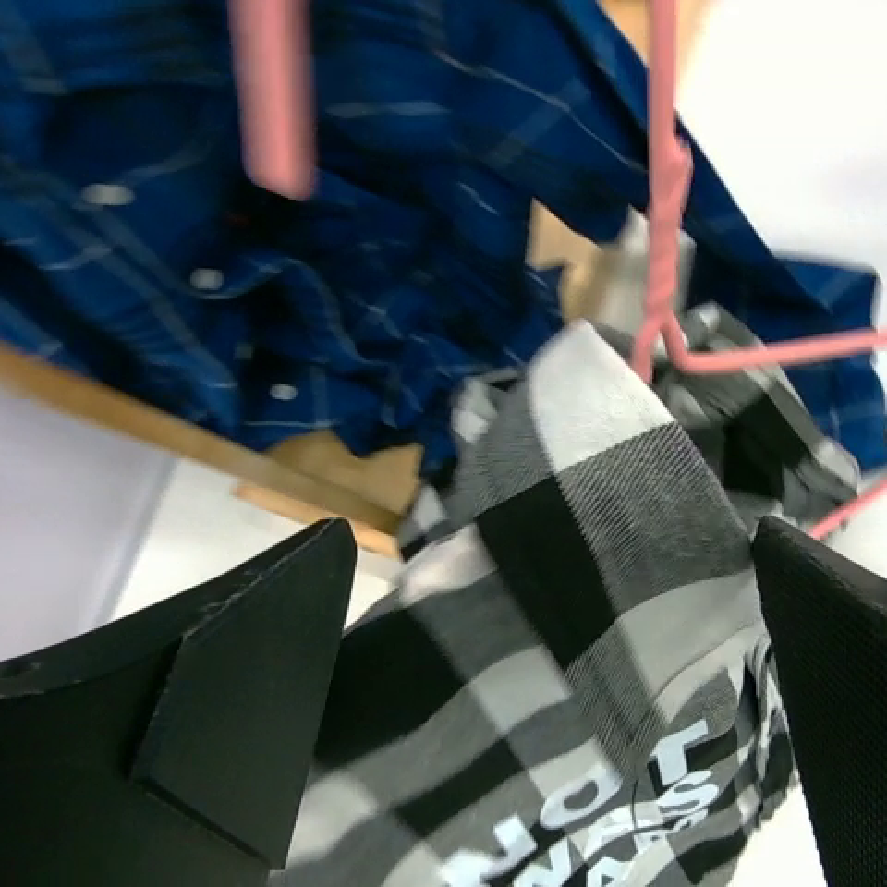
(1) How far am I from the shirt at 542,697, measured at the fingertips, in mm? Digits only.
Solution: 41
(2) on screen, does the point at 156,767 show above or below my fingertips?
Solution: below
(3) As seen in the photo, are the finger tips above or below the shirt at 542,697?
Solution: above
